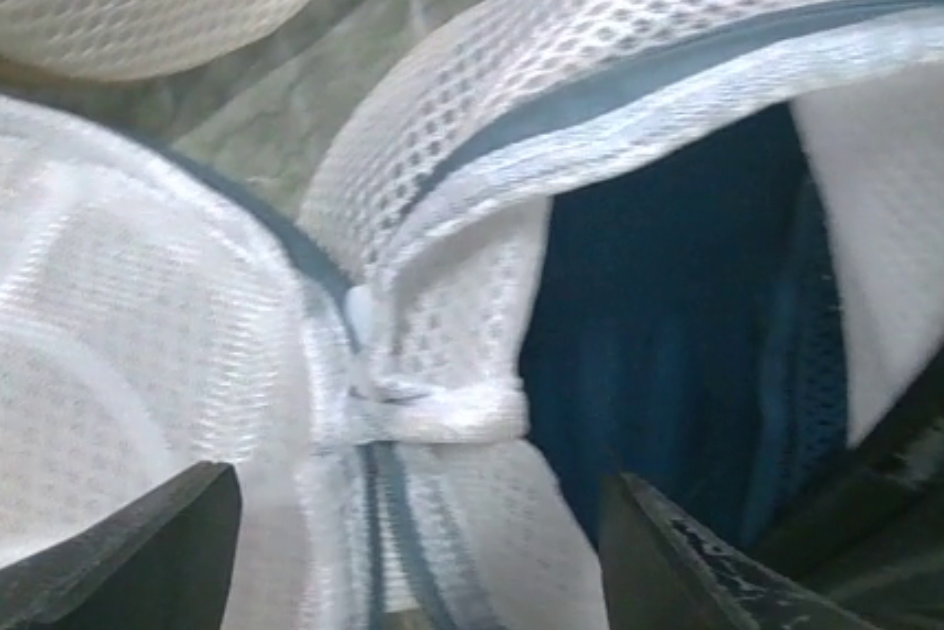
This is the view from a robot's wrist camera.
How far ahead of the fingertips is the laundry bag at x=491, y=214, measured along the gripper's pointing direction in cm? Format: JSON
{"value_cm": 3.2}

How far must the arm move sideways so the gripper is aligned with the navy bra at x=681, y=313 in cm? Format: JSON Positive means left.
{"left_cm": -6.1}

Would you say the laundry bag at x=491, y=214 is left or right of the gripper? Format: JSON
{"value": "right"}

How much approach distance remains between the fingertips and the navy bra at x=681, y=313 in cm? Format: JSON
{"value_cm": 7.8}

